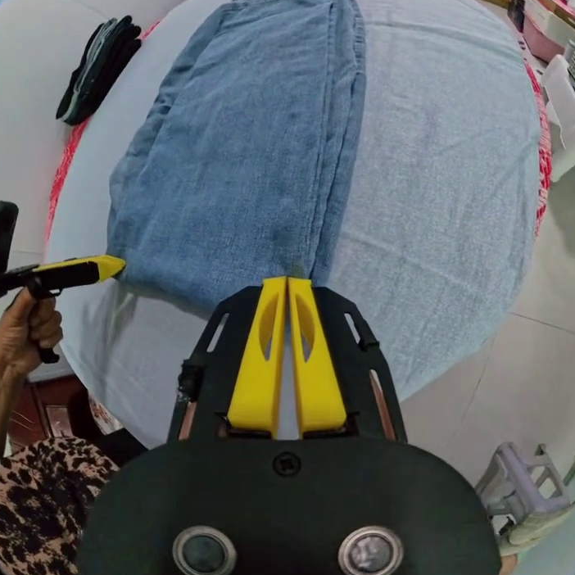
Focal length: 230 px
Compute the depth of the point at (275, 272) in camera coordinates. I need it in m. 0.184
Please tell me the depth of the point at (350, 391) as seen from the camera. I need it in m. 0.066
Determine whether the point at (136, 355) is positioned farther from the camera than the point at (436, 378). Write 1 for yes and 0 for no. 1
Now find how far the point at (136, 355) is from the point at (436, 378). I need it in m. 0.373
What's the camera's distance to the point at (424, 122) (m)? 0.156
